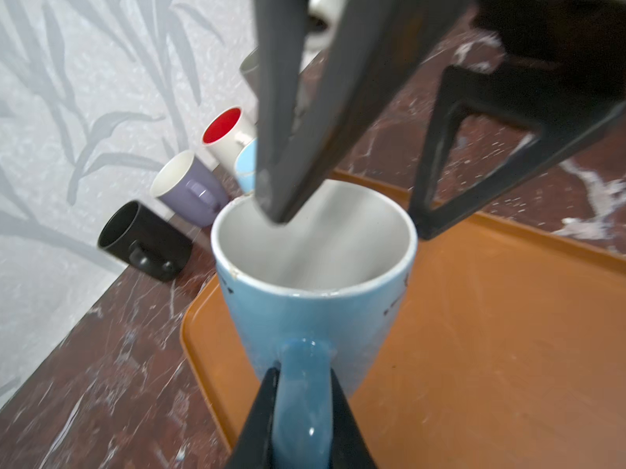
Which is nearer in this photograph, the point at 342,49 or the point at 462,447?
the point at 342,49

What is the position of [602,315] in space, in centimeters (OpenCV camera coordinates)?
(17.6, 4.6, 16.9)

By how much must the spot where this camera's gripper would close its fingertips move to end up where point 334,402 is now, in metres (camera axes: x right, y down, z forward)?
(0.010, -0.008, -0.023)

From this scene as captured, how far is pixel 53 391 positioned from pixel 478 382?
566 mm

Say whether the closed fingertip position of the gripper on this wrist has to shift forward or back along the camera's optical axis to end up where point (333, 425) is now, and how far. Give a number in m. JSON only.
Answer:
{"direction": "back", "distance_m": 0.029}

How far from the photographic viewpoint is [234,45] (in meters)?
0.518

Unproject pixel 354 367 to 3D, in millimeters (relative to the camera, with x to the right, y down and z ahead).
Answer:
(16, 48, 103)

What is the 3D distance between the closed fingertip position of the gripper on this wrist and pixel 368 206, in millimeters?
81

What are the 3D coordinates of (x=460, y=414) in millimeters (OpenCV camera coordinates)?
(94, 107, 173)

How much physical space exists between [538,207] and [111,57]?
59.4 centimetres

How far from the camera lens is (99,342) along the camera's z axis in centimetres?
40.2

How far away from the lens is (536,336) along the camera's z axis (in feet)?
0.579

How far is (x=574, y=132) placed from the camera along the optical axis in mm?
100

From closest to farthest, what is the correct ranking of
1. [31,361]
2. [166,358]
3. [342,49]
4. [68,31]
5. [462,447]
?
[342,49]
[462,447]
[166,358]
[68,31]
[31,361]

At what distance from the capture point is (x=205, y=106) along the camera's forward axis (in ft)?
1.712

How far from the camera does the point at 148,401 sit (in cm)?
29.7

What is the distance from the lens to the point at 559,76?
0.100 metres

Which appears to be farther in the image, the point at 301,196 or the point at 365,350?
the point at 365,350

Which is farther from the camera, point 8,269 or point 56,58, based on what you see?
point 8,269

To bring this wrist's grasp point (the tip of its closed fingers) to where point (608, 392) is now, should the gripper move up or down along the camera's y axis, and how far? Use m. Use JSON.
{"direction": "down", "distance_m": 0.030}

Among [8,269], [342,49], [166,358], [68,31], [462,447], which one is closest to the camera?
[342,49]

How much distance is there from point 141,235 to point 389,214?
34.5 cm

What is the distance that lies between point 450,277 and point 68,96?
57.1 centimetres

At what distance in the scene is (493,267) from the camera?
0.684 feet

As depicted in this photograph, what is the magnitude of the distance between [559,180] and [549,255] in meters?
0.069

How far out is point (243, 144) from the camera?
0.386 meters

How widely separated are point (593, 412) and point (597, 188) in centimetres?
15.1
